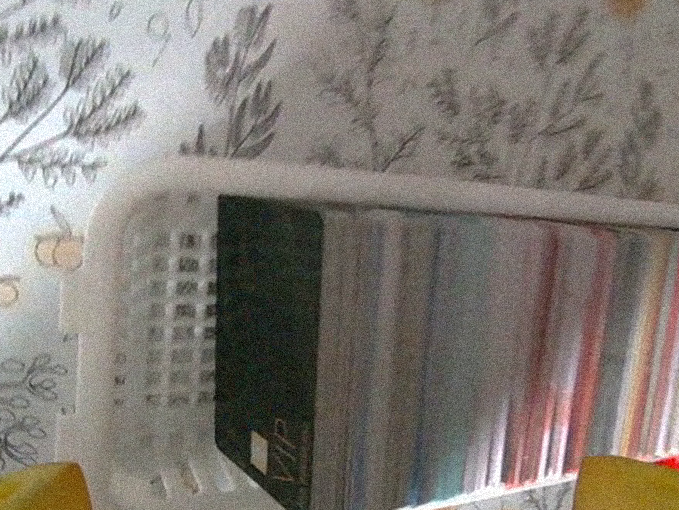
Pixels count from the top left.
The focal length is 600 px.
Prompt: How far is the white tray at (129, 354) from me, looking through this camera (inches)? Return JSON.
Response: {"result_in": 7.1}

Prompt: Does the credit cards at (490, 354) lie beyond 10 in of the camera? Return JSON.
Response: {"result": false}

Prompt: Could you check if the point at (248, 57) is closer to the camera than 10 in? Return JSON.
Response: {"result": true}

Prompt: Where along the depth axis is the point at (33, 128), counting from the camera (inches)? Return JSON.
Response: {"result_in": 6.3}

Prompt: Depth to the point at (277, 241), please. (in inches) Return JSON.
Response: {"result_in": 6.3}

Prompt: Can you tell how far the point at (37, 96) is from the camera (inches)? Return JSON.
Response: {"result_in": 6.2}

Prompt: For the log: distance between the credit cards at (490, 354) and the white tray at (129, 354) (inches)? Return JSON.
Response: {"result_in": 4.3}

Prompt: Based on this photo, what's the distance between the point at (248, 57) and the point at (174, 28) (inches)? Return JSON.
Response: {"result_in": 0.9}

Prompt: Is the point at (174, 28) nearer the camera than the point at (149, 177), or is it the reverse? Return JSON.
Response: {"result": "point at (149, 177)"}

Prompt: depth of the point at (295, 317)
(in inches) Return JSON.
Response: {"result_in": 6.1}

